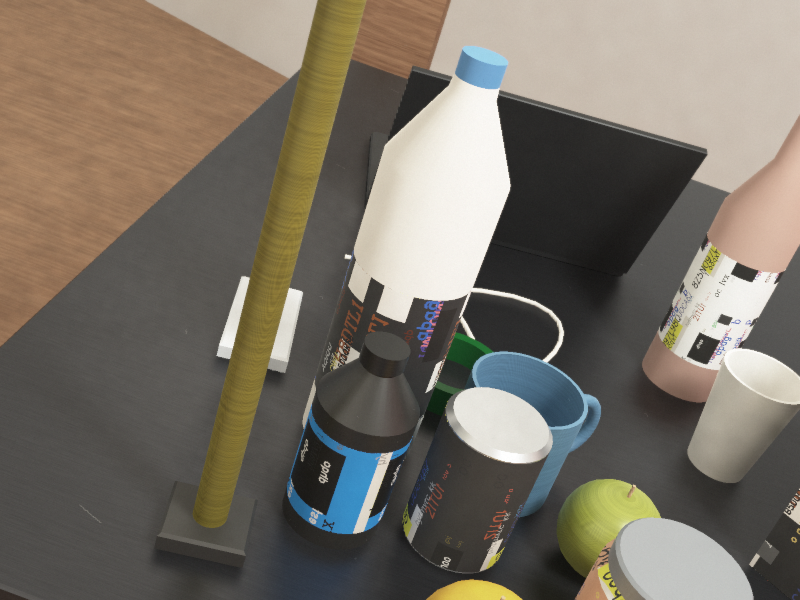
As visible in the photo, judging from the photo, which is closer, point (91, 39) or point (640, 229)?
point (640, 229)

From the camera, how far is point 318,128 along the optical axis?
0.493m

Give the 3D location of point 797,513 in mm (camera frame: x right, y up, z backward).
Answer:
(295, -158, -740)

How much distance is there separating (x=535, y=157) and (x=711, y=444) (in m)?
0.344

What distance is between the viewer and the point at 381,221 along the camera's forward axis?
0.653 m

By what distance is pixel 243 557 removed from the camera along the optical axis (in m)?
0.625

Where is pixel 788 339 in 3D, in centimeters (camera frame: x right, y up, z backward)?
(44.2, -4.5, -113.5)

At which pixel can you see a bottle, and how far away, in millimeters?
(426, 228), 638 millimeters

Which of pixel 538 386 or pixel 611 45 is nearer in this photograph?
pixel 538 386

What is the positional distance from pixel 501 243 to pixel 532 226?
44mm

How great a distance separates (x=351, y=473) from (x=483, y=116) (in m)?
0.240

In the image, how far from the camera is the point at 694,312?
3.027ft

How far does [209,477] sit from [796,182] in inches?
22.11

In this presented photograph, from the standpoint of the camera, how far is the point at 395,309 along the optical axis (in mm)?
670

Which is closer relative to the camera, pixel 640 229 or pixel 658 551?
pixel 658 551

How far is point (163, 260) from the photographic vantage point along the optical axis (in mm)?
904

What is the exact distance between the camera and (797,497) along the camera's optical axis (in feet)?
2.422

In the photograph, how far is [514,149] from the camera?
1.017 meters

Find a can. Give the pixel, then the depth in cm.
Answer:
(476, 479), 63.5 cm
